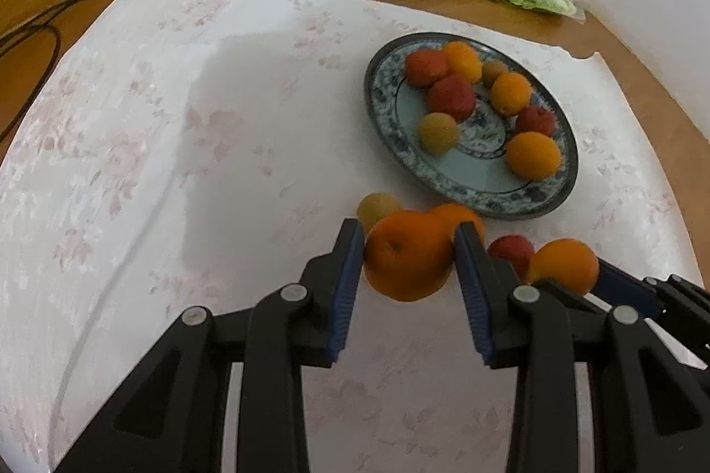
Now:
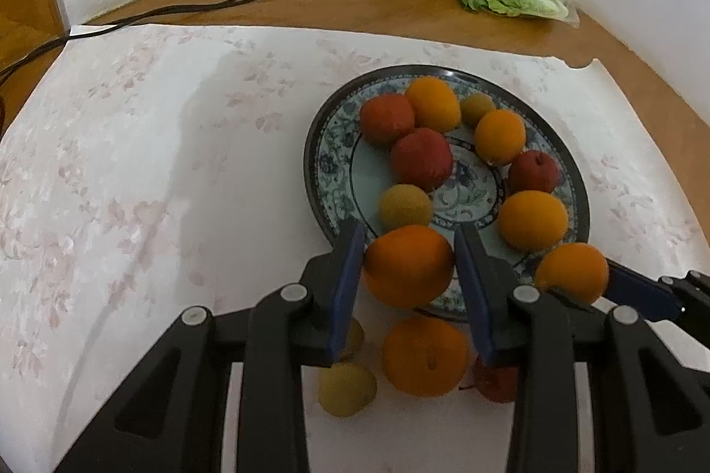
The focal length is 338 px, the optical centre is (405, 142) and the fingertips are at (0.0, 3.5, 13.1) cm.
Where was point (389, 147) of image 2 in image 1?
[426, 88]
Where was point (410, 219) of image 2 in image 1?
[442, 137]
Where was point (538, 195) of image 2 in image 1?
[539, 136]
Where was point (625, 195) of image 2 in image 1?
[611, 160]
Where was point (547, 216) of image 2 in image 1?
[545, 151]
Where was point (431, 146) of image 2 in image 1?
[460, 88]
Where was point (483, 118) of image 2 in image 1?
[499, 77]
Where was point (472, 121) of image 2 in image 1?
[489, 81]
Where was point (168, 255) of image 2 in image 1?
[243, 148]
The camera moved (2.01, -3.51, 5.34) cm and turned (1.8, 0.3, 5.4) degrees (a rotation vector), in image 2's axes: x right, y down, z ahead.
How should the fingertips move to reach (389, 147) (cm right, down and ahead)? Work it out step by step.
Match in image 1: (426, 88)
Lens distortion: small
Without the rotation = (426, 88) rotated by (-1.8, -0.3, -5.4) degrees = (419, 97)
Shift in y = 97 − 147 = -50 px
Pixels from centre = 97 − 142 = -45 px
Depth = (focal length × move down − pixels from centre × move ahead) / shift = (338 × (-3.51) − (-45) × 5.34) / (-50) = (-1186.38 − (-240.3)) / (-50) = -946.08 / (-50) = 18.9 cm
Right of the camera = (x − centre x) × depth / focal length = (389 − 405) × 18.9 / 338 = -0.9 cm
Down from the camera = (y − centre y) × depth / focal length = (147 − 142) × 18.9 / 338 = 0.3 cm
Offset = (right, down, depth) − fingertips = (-0.9, 0.3, 18.9) − (0.0, 3.5, 13.1) = (-0.9, -3.2, 5.8) cm
Between the fingers? no
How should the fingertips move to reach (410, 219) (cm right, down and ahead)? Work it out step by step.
Match in image 1: (442, 137)
Lens distortion: small
Without the rotation = (442, 137) rotated by (-1.8, -0.3, -5.4) degrees = (440, 144)
Shift in y = 144 − 219 = -75 px
Pixels from centre = 144 − 142 = 2 px
Depth = (focal length × move down − pixels from centre × move ahead) / shift = (338 × (-3.51) − 2 × 5.34) / (-75) = (-1186.38 − 10.68) / (-75) = -1197.06 / (-75) = 16.0 cm
Right of the camera = (x − centre x) × depth / focal length = (410 − 405) × 16.0 / 338 = 0.2 cm
Down from the camera = (y − centre y) × depth / focal length = (219 − 142) × 16.0 / 338 = 3.6 cm
Offset = (right, down, depth) − fingertips = (0.2, 3.6, 16.0) − (0.0, 3.5, 13.1) = (0.2, 0.1, 2.9) cm
Between the fingers? no
